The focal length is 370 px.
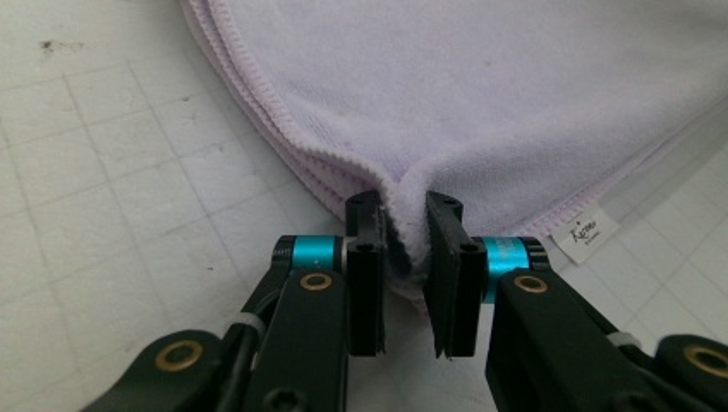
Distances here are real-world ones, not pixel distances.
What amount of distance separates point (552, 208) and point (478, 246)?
0.217ft

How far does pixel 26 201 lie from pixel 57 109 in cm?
3.5

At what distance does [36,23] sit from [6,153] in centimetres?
6.0

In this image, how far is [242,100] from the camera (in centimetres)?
12.3

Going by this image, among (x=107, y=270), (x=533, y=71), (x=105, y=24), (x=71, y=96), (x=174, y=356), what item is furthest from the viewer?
(x=533, y=71)

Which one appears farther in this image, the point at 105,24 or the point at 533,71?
the point at 533,71

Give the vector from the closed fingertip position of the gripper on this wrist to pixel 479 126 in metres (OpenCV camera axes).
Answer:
(0.035, -0.038, 0.030)

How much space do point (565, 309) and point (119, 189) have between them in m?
0.117

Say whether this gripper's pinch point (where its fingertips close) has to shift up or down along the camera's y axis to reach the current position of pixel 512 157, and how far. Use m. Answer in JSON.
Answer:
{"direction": "up", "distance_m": 0.022}

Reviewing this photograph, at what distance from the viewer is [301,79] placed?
0.129 meters

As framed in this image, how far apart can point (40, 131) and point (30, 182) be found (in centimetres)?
1.9

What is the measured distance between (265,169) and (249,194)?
1.1 cm

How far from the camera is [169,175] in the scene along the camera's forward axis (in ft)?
0.372

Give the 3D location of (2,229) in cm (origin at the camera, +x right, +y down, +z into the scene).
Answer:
(-9.4, 0.6, 9.6)

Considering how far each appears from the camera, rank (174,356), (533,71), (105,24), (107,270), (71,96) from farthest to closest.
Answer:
(533,71), (105,24), (71,96), (107,270), (174,356)

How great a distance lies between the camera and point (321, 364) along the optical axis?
0.050 m

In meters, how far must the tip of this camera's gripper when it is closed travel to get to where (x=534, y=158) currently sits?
0.050

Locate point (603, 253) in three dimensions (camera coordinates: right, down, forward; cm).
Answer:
(8.4, 1.7, 13.1)

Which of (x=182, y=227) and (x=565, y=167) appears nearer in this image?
(x=182, y=227)

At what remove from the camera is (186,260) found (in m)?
0.101

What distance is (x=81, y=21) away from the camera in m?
0.140

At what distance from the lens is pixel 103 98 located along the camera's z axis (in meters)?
0.123

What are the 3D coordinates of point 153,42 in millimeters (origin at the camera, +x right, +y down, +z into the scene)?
(-81, -63, 141)

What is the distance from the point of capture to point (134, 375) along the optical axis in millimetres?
52

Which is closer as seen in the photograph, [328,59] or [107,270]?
[107,270]

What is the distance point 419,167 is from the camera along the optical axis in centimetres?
10.2

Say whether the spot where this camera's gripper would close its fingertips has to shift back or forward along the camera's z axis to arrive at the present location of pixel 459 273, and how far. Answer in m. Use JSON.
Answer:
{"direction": "back", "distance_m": 0.043}
